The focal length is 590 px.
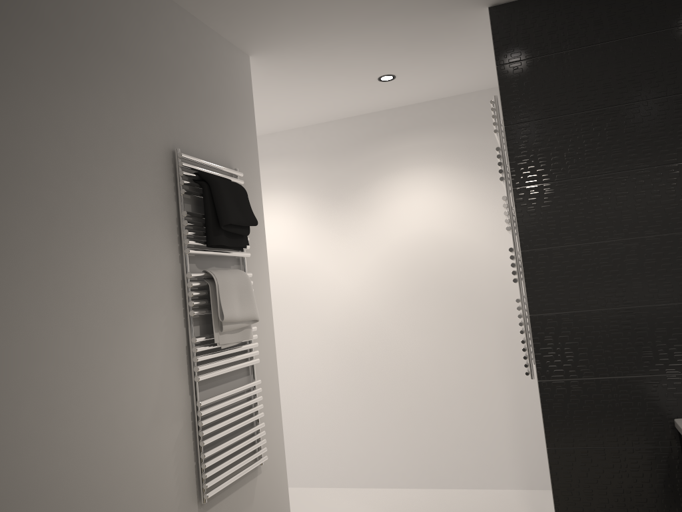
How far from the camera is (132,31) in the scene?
6.86 feet

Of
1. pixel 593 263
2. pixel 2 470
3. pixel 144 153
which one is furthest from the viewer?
pixel 593 263

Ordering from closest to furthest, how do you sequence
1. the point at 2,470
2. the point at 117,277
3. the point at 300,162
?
1. the point at 2,470
2. the point at 117,277
3. the point at 300,162

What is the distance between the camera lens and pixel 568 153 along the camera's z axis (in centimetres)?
254

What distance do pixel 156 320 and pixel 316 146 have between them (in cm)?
246

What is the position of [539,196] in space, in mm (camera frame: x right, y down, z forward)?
(865, -175, 2568)

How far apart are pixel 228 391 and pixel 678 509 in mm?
1828

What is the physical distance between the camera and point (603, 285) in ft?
8.08

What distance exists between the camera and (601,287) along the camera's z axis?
246 cm

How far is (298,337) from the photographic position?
4.19 meters

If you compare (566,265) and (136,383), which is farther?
(566,265)

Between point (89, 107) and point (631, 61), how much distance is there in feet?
6.97

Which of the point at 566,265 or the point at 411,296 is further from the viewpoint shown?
the point at 411,296

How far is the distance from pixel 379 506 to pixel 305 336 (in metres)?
1.20

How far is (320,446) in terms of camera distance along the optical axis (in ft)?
13.4

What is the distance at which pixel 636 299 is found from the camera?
242 cm

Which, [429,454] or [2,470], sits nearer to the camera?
[2,470]

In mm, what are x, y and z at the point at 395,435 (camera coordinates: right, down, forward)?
(364, 1319, 3916)

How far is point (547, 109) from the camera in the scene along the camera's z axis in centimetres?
258

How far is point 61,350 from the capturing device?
63.3 inches

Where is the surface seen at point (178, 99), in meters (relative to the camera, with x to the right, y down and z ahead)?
(-0.64, -0.54, 2.31)

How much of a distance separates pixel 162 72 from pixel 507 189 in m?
1.55

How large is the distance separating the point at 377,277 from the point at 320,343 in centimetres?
62
